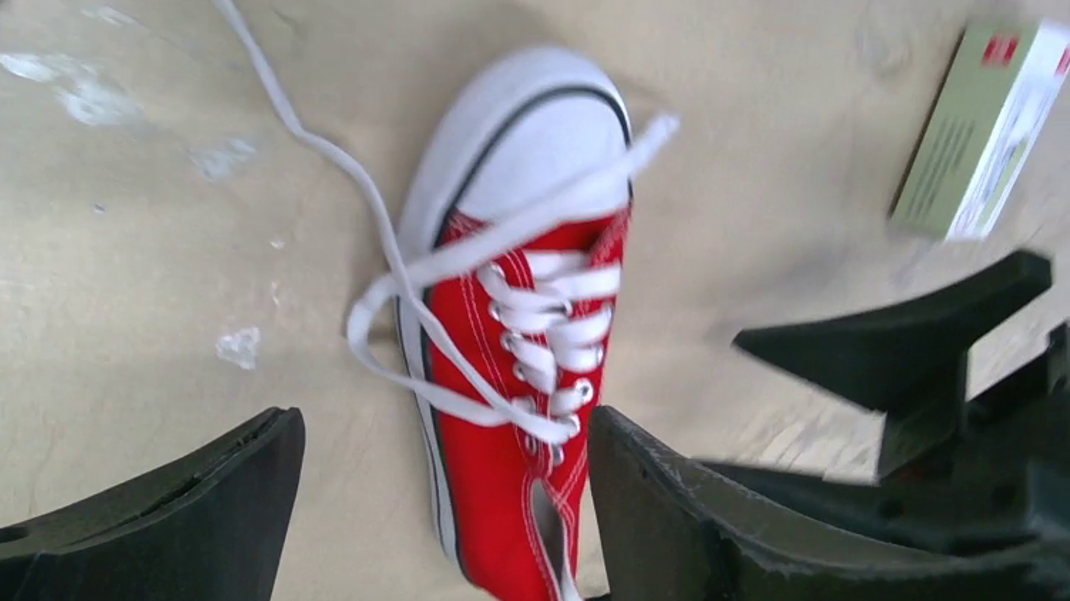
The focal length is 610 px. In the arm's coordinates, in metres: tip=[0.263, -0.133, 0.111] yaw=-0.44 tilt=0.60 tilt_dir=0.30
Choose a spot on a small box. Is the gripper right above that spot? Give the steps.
Small box: at (1009, 67)
Going straight down, the gripper lands at: (333, 279)
Offset right in the image ≈ 0.344 m
Offset up in the image ≈ 0.070 m
Image right, in the arm's axes = (cos(yaw), sin(yaw)) = (cos(-0.44), sin(-0.44)) = (0.905, -0.426)
Image up, in the arm's axes = (-sin(yaw), cos(yaw)) = (0.426, 0.905)
Move = offset right × image right + offset up × image up = 0.344 × (0.905, -0.426) + 0.070 × (0.426, 0.905) = (0.341, -0.083) m
New position = tip + move = (0.263, -0.133) + (0.341, -0.083) = (0.604, -0.216) m
Distance to move = √(0.341² + (-0.083)²) = 0.351 m
Lined up (within 0.02 m)? 0.351 ≥ 0.02, so no
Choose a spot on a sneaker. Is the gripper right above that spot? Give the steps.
Sneaker: at (513, 224)
Going straight down, the gripper lands at: (333, 279)
Offset right in the image ≈ 0.053 m
Offset up in the image ≈ 0.026 m
Image right, in the arm's axes = (cos(yaw), sin(yaw)) = (cos(-0.44), sin(-0.44)) = (0.905, -0.426)
Image up, in the arm's axes = (-sin(yaw), cos(yaw)) = (0.426, 0.905)
Move = offset right × image right + offset up × image up = 0.053 × (0.905, -0.426) + 0.026 × (0.426, 0.905) = (0.059, 0.001) m
New position = tip + move = (0.263, -0.133) + (0.059, 0.001) = (0.322, -0.132) m
Distance to move = √(0.059² + 0.001²) = 0.059 m
Lined up (within 0.02 m)? 0.059 ≥ 0.02, so no
